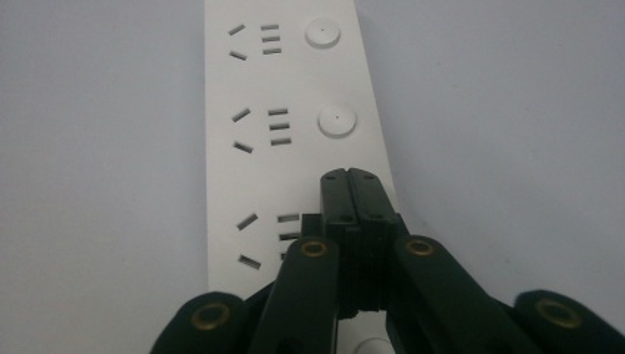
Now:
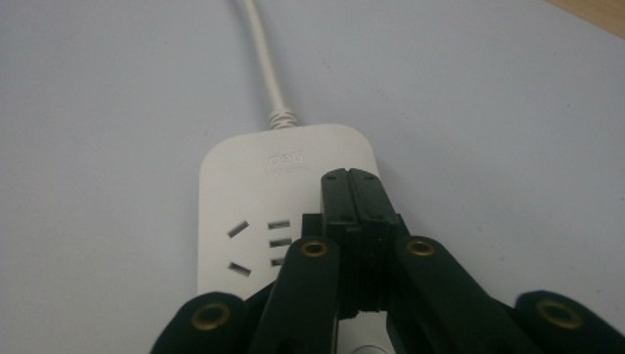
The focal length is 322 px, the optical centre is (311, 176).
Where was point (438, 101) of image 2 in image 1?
out of view
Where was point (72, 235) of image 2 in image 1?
[95, 63]
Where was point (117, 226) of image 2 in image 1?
[133, 57]
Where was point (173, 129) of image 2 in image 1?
out of view
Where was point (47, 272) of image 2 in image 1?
[77, 89]
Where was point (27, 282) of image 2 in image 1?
[61, 95]
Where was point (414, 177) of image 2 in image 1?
[387, 25]
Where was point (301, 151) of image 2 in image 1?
out of view
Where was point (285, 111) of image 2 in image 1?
out of view
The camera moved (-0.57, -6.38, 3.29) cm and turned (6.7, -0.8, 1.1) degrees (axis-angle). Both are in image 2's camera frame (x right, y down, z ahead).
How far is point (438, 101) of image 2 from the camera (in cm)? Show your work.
Match in image 1: out of view, so can't triangulate
Estimated depth: about 17.0 cm
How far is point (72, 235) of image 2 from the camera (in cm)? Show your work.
Match in image 1: (95, 63)
Lens distortion: small
Corrected for the turn = (95, 63) rotated by (-6.7, 0.8, -1.1) degrees = (107, 109)
Shift in y = 109 - 235 = -126 px
Pixels from centre = 109 - 176 = -67 px
Depth = (focal length * move down - pixels from centre * move ahead) / shift = (322 * (-6.38) - (-67) * 3.29) / (-126) = (-2054.36 - (-220.43)) / (-126) = -1833.93 / (-126) = 14.6 cm
